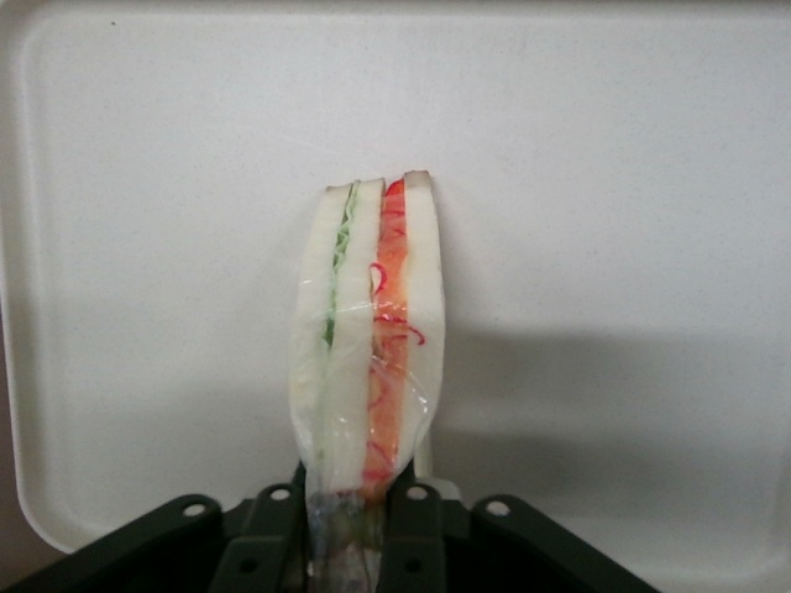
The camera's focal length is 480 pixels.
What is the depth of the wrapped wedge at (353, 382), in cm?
13.6
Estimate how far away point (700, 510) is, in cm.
22.2
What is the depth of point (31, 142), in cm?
22.0
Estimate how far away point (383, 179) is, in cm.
20.9
